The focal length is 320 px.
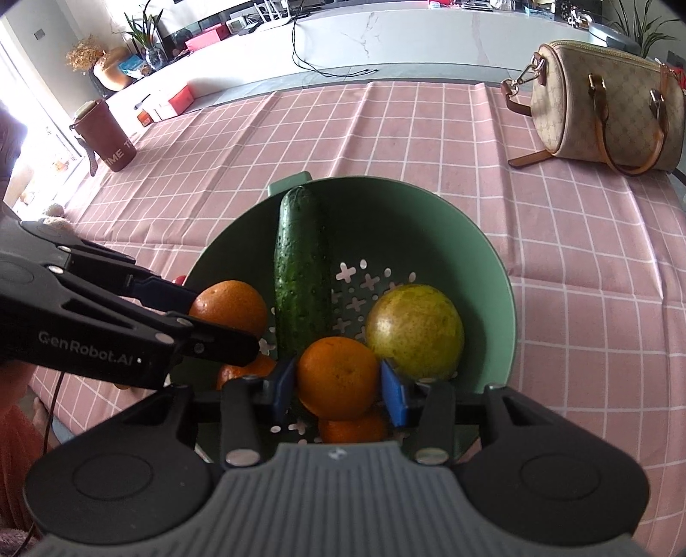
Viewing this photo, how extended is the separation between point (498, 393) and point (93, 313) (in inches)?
5.10

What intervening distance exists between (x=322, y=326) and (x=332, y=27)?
1599mm

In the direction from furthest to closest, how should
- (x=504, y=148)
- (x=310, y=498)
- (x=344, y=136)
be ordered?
(x=344, y=136)
(x=504, y=148)
(x=310, y=498)

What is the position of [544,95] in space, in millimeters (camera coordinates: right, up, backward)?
(218, 204, -240)

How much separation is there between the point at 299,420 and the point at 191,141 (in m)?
0.488

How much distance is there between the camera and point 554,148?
258mm

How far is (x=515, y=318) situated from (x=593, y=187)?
0.250m

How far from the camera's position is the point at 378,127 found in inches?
14.05

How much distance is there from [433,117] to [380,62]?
1311mm

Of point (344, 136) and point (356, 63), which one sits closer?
point (344, 136)

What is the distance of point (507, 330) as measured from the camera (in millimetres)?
138

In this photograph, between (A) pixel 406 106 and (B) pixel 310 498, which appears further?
(A) pixel 406 106

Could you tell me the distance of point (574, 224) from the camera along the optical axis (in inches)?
9.19

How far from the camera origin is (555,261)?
222mm

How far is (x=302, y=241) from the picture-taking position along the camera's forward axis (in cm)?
19.3

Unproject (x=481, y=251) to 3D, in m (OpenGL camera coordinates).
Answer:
(0.078, 0.020, -0.162)

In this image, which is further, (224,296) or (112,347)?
(224,296)

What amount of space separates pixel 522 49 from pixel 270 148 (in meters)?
1.455

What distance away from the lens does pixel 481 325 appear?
16.8cm

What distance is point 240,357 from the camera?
0.505 ft

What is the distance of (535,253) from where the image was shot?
23.0 cm

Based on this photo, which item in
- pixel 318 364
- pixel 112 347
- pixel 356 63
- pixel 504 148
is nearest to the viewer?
pixel 112 347

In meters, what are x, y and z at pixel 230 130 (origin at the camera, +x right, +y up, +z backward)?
(-0.169, 0.249, -0.444)
